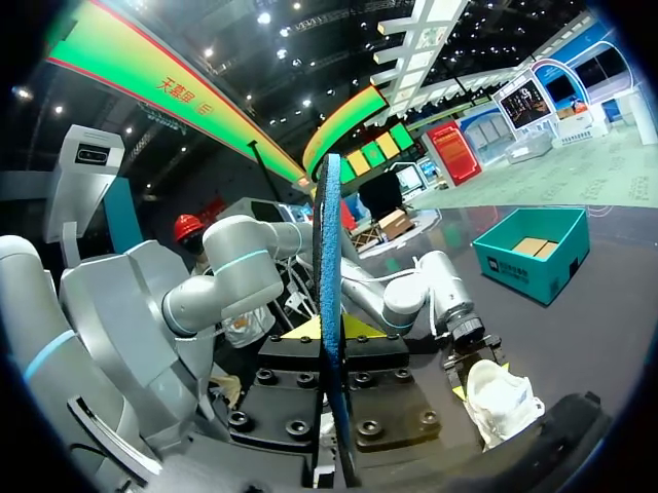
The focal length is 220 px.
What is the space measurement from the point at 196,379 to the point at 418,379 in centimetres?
55.0

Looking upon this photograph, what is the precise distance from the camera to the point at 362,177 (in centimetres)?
770.7

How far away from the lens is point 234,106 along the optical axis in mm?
4984

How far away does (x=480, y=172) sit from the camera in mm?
6223

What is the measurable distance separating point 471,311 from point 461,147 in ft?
25.55

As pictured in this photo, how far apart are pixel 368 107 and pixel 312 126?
229.5 centimetres

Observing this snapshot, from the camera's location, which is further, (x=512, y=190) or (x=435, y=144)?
(x=435, y=144)

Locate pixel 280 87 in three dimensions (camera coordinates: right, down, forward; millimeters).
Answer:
(-1639, -4555, 5409)

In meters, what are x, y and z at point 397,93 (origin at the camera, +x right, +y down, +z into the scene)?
(2.434, -5.455, 6.798)

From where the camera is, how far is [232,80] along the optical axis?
14.378ft

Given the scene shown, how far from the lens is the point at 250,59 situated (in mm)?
3953

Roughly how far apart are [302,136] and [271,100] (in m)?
2.10

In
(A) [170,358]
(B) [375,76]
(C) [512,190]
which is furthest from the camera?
(B) [375,76]

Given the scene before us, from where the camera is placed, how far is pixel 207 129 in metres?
5.13

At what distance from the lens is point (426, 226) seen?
4.61m

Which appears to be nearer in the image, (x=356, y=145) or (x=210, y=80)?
(x=210, y=80)

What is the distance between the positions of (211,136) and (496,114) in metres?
9.68

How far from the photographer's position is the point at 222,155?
6.56 m

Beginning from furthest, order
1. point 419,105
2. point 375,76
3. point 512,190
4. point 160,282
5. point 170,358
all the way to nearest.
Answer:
point 419,105
point 375,76
point 512,190
point 160,282
point 170,358

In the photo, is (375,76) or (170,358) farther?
(375,76)

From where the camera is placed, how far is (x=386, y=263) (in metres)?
3.83

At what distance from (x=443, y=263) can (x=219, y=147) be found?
753.9cm

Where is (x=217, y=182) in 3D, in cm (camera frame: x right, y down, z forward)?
(-387.9, -180.9, 639.3)
